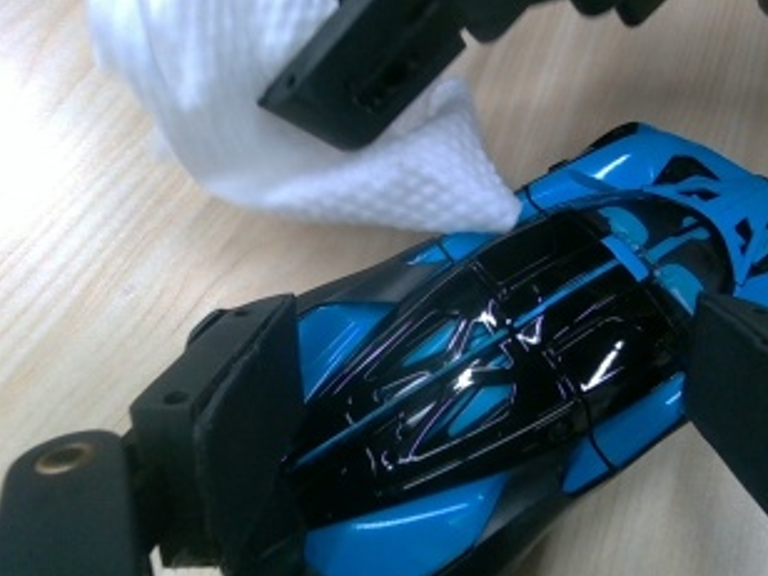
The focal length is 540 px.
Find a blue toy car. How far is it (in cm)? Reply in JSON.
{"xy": [494, 347], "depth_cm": 10.3}
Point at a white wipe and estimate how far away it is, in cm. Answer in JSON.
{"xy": [198, 48], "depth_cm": 10.4}
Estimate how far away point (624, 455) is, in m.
0.10
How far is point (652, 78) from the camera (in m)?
0.18
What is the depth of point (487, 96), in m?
0.18
